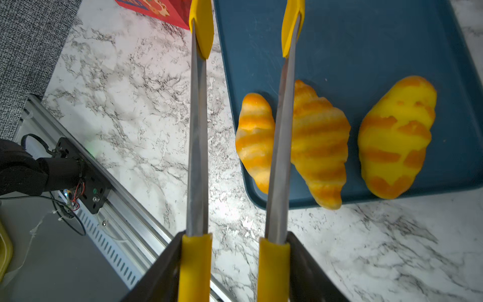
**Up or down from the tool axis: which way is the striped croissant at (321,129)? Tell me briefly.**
The gripper should go up.

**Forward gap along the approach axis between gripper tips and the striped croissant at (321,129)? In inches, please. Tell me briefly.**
4.3 inches from the fingertips.

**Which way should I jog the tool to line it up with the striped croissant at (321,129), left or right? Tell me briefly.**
Easy: right.

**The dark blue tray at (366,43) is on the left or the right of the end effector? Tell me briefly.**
Right, judging by the image.

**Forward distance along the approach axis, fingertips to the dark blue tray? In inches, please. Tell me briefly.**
Still 7.5 inches.

